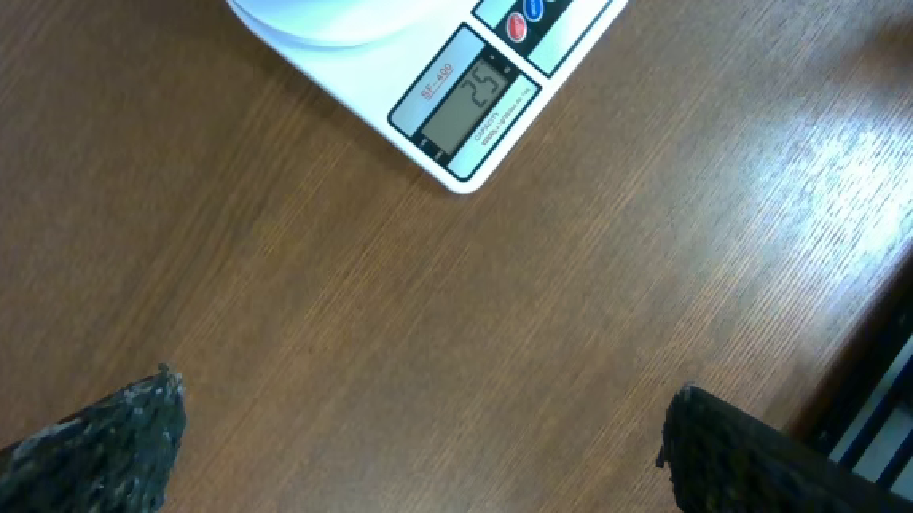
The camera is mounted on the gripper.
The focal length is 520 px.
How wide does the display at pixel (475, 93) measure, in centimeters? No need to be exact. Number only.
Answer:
2
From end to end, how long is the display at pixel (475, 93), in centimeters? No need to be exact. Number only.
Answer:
5
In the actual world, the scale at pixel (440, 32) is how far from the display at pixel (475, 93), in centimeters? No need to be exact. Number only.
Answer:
4
